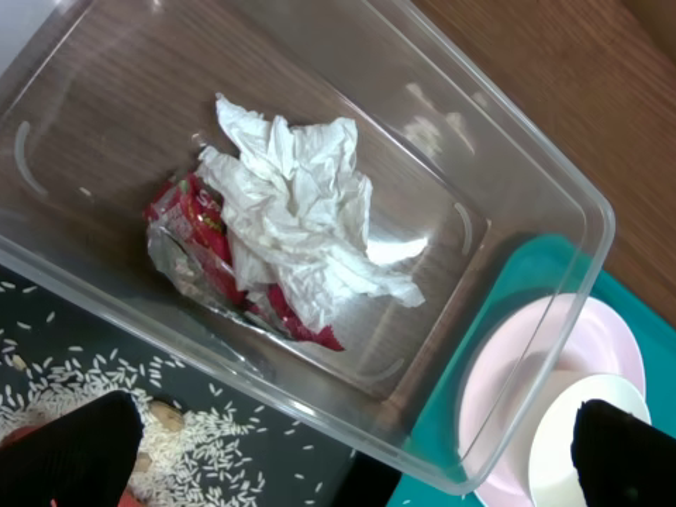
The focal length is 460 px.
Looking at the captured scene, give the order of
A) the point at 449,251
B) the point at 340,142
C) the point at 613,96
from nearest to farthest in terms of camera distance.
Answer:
the point at 340,142, the point at 449,251, the point at 613,96

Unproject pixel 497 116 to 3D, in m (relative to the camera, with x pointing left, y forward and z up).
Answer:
(-0.085, 0.239, 0.073)

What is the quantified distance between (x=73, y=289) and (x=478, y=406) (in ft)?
0.88

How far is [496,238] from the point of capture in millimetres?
349

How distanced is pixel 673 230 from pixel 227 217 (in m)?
0.41

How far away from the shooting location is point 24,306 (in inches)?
9.91

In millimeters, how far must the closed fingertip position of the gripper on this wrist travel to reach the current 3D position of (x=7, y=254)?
147

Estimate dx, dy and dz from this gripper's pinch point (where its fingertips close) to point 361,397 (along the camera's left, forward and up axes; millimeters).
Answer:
(-13, 227, -68)

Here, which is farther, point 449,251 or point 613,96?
point 613,96

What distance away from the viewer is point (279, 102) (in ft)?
0.96

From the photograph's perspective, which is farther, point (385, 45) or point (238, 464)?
point (238, 464)

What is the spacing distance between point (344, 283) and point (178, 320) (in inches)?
3.64

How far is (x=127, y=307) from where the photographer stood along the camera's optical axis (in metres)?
0.19

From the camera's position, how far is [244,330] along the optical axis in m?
0.29

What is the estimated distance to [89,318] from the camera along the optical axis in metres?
0.26

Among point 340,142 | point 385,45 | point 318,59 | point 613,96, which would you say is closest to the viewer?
point 385,45

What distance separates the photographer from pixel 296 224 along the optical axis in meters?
0.26

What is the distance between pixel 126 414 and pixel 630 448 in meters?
0.09

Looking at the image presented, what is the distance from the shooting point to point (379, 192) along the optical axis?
320 mm

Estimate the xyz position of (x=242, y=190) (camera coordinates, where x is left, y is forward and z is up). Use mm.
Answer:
(53, 258, 35)

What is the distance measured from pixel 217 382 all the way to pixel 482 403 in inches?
7.29

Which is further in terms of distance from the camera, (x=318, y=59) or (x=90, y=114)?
(x=318, y=59)

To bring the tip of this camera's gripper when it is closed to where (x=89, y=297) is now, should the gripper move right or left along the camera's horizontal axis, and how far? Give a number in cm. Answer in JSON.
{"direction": "left", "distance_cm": 9.8}

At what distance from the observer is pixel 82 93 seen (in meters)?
0.26

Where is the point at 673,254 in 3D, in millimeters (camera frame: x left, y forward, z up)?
(-321, 419, -1)

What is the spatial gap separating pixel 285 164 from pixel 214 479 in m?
0.20

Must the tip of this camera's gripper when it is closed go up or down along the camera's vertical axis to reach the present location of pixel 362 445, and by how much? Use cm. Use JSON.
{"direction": "down", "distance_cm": 5.8}
